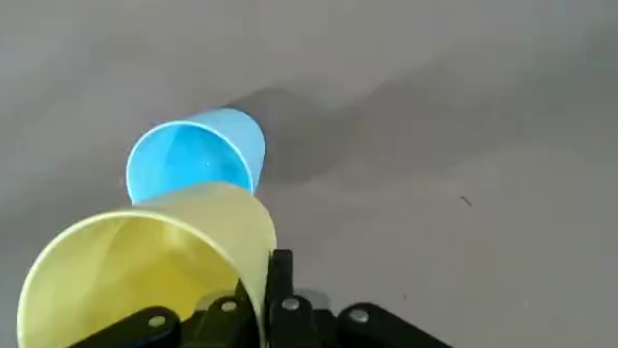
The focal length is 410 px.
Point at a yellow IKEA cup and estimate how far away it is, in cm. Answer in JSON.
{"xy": [181, 248], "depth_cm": 18.8}
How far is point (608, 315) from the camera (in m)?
0.306
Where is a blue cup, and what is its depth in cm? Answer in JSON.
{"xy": [214, 146], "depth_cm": 30.7}
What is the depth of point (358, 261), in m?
0.325
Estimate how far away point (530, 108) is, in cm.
28.0
